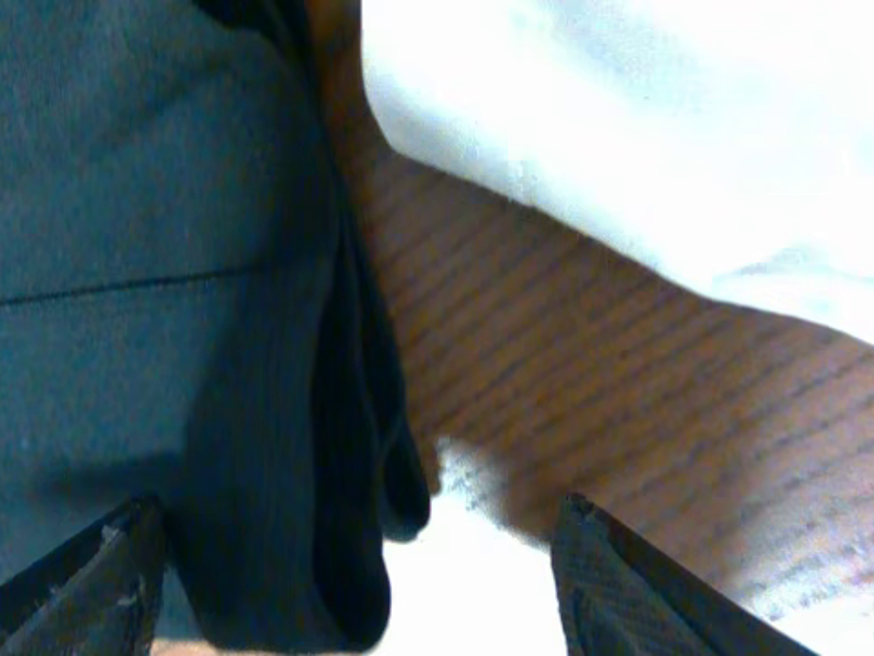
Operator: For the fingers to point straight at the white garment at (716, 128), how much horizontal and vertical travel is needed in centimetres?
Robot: right by 4.5 / up by 6.3
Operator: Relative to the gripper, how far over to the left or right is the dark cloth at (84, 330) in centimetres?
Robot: left by 5.7
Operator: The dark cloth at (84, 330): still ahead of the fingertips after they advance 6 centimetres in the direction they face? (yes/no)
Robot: no
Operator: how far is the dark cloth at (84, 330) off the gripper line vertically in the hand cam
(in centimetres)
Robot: up by 1.9
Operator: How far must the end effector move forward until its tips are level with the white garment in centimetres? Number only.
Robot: 0.6
